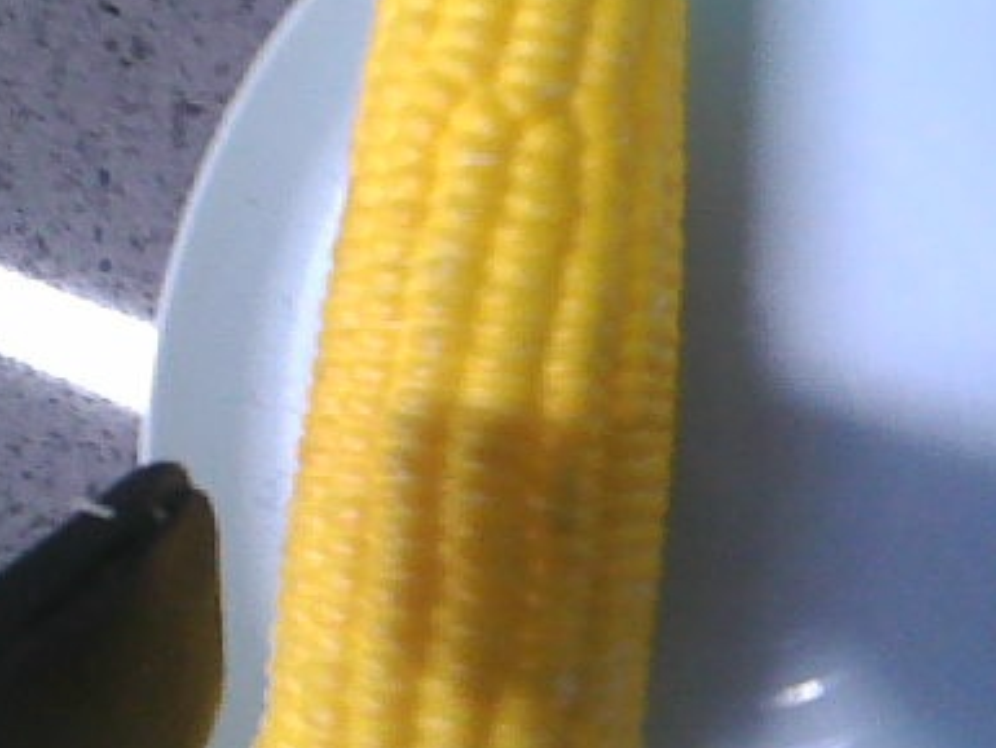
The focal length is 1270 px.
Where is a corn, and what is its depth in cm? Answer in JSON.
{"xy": [485, 462], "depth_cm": 15.0}
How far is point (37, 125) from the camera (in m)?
0.269
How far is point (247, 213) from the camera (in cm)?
21.6
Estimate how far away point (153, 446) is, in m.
0.211
